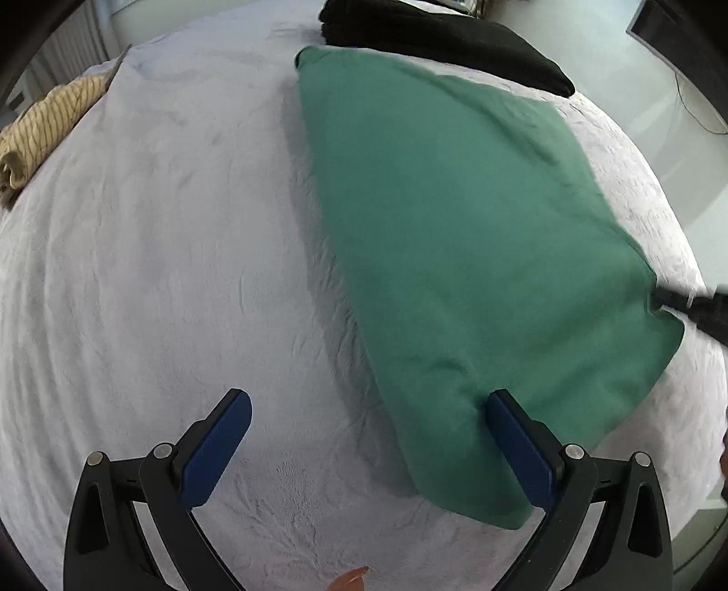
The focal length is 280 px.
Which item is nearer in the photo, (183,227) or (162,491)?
(162,491)

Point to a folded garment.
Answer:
[446, 41]

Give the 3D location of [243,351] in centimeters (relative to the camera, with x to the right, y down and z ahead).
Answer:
(-7.1, 2.8, 15.5)

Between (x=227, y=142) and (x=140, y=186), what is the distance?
0.324 ft

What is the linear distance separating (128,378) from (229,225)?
0.438ft

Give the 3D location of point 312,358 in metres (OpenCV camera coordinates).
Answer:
(-0.028, 0.031, 0.155)

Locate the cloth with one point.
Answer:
(455, 227)

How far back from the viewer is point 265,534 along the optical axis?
0.381 ft

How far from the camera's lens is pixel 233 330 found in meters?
0.159

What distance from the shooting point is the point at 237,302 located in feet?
0.536

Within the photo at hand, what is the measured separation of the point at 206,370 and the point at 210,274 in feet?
0.207

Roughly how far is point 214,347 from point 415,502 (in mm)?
149

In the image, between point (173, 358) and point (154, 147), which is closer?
point (173, 358)

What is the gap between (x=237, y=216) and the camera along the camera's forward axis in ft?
0.581

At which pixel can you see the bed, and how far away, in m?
(159, 272), 0.165 m

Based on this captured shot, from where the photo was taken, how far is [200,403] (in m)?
0.143

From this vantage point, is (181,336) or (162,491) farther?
(181,336)

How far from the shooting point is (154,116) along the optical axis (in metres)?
0.219

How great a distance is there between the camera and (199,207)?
180mm

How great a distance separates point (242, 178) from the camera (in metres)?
0.183
